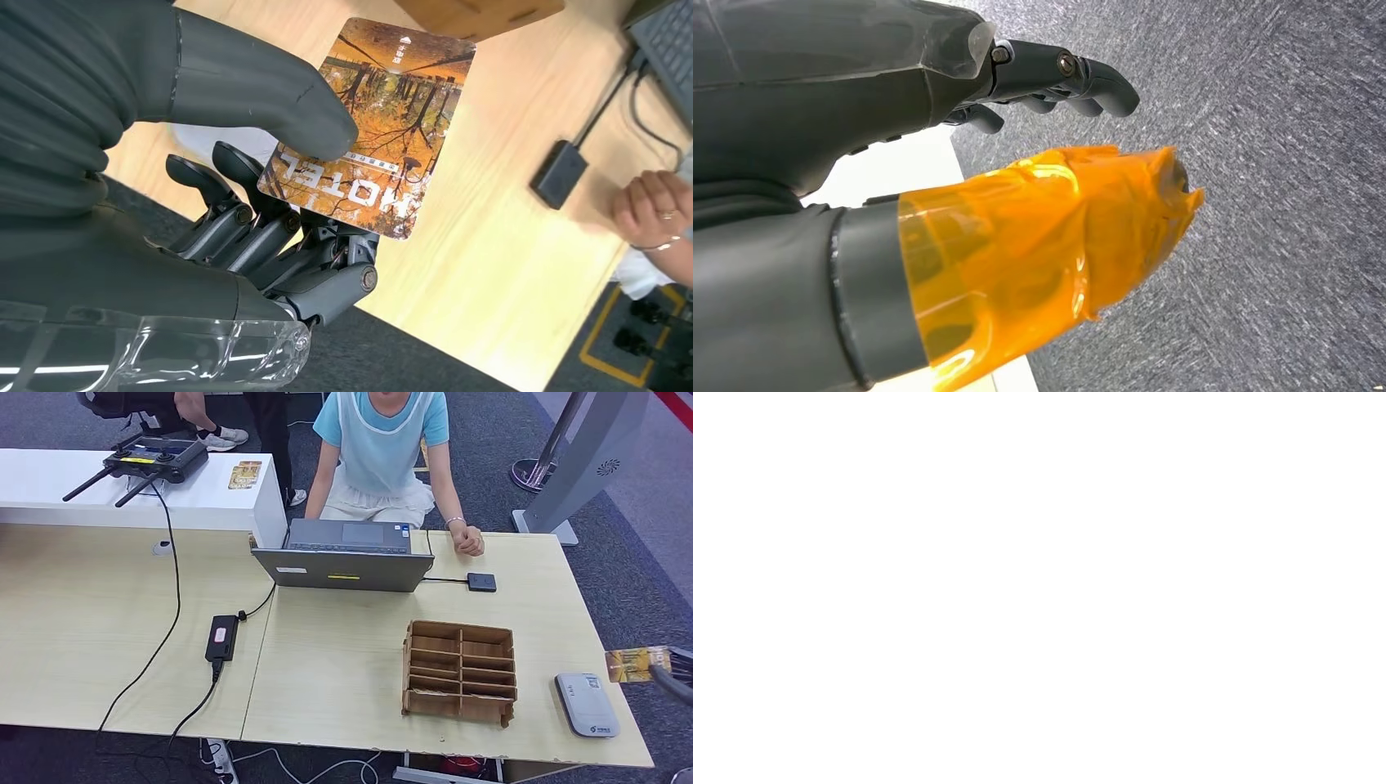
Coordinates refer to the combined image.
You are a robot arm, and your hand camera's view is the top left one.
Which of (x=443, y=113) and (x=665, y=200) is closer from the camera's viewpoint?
(x=443, y=113)

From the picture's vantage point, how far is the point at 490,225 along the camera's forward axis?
40.6cm

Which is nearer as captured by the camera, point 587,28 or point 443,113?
point 443,113

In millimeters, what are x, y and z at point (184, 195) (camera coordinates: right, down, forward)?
(-134, -4, 294)

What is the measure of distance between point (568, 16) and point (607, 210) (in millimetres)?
251

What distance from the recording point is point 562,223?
44.1 cm

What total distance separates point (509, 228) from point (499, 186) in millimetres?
54

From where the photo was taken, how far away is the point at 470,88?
0.366m

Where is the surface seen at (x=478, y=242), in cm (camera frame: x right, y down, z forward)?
(15.4, 4.9, 40.5)

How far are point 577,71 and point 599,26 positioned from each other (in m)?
0.058

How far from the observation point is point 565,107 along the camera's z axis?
41.0 centimetres

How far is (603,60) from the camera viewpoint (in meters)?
0.415

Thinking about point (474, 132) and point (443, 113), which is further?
point (474, 132)

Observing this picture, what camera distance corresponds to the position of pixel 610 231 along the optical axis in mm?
474

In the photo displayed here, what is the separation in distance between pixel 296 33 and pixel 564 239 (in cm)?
40.4

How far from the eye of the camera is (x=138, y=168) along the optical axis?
0.276 meters

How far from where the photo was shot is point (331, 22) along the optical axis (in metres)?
0.310
